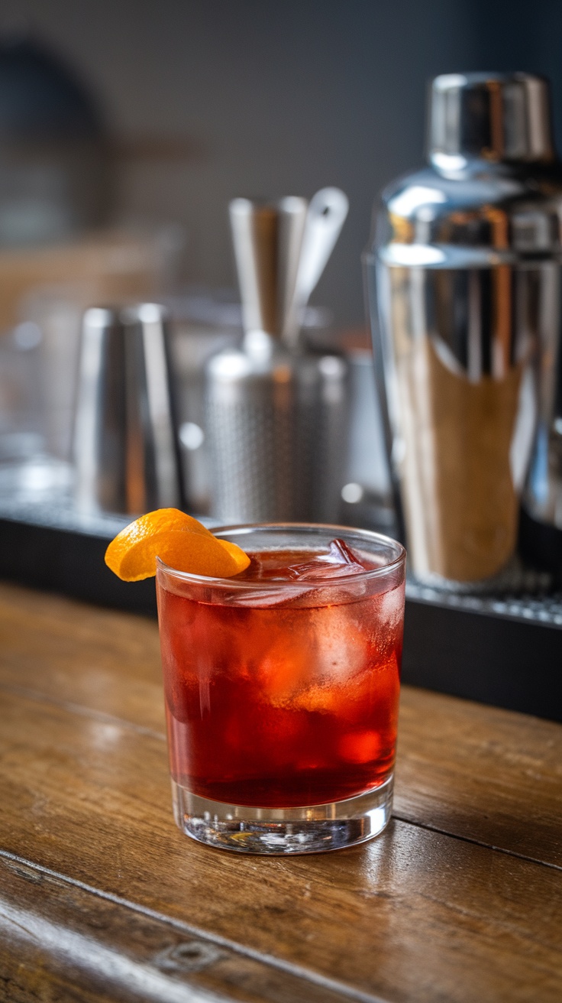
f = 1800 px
Operator: depth from camera for the silver metal cup @ x=125, y=413
Tell me briefly.
Robot: Looks like 88.6 cm.
Operator: depth from camera for the orange peel garnish @ x=171, y=548
Tell me briefly.
Robot: Looks like 59.5 cm.
Operator: depth from camera for the red cocktail @ x=283, y=689
Tell me briefly.
Robot: Looks like 58.2 cm.
Operator: depth from camera for the shaker lid @ x=489, y=118
Tell me briefly.
Robot: Looks like 74.9 cm.
Operator: depth from camera for the surface at x=278, y=665
Tell me briefly.
Robot: Looks like 58.2 cm.
Operator: depth from camera for the surface at x=472, y=219
Tell me briefly.
Robot: Looks like 73.3 cm.
Operator: I need to know: is the surface at x=381, y=259 over 30 cm from the camera? (yes/no)
Robot: Yes.
Operator: What's the camera depth reading for the surface at x=489, y=620? Tell me briefly.
Robot: Looks like 71.2 cm.
